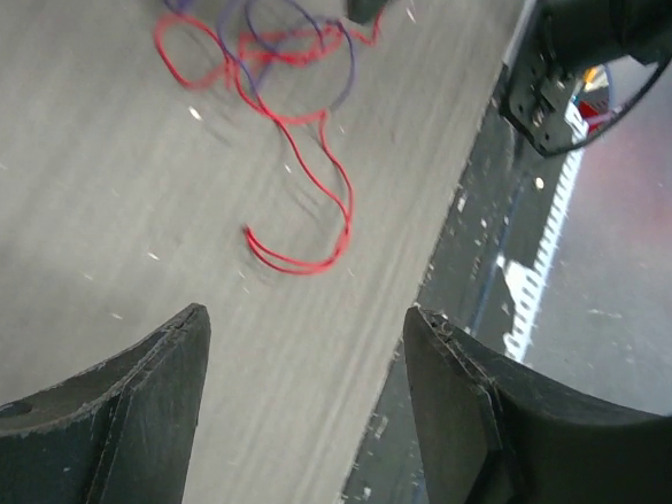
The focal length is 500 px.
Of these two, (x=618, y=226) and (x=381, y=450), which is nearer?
(x=381, y=450)

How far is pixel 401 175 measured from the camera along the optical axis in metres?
0.350

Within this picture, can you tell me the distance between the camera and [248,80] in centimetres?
28.7

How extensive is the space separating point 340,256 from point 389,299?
50 millimetres

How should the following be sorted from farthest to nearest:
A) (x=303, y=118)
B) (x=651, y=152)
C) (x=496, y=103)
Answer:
(x=651, y=152) → (x=496, y=103) → (x=303, y=118)

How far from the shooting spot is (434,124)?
37.0cm

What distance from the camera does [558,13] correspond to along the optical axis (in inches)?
16.79

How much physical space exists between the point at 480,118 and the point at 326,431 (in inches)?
10.48

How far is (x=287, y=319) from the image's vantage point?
29.6 cm

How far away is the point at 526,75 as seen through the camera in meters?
0.420

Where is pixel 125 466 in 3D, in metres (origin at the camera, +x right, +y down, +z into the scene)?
(-0.034, 0.035, 0.079)

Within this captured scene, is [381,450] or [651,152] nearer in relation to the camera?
[381,450]

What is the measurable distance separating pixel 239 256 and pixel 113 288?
6.9 cm

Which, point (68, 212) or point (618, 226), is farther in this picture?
point (618, 226)

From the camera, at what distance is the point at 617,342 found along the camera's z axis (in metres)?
0.500

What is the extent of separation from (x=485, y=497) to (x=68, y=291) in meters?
0.214

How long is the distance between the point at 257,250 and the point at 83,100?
118 millimetres

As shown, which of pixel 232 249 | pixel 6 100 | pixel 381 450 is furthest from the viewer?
pixel 381 450

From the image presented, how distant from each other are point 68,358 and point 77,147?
0.101 metres

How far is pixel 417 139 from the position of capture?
1.180 feet

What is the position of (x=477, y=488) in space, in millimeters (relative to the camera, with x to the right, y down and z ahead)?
(24, 41, 85)

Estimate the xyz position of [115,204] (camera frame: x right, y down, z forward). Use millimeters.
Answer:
(-110, -23, 244)

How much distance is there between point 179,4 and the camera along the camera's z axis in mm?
265
